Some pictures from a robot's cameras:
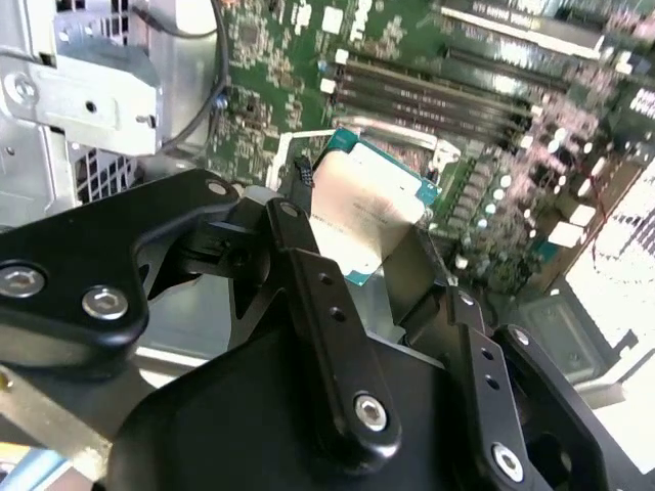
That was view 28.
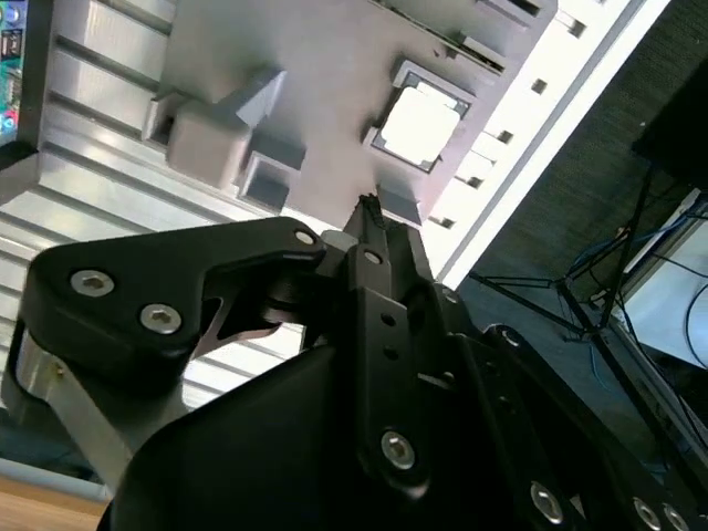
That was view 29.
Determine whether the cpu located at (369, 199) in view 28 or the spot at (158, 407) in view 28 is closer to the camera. The spot at (158, 407) in view 28 is nearer the lens.
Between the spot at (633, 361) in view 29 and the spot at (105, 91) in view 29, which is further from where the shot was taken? The spot at (633, 361) in view 29 sits farther back.
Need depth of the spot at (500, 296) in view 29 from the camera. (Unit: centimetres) Approximately 140 cm.
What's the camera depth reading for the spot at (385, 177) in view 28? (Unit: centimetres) 15 cm from the camera.
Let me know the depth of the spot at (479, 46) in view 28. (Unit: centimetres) 27 cm.
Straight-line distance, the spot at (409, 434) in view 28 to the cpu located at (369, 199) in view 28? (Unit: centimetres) That's roughly 10 cm.
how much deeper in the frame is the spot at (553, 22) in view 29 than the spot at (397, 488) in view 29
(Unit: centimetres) Estimated 22 cm.
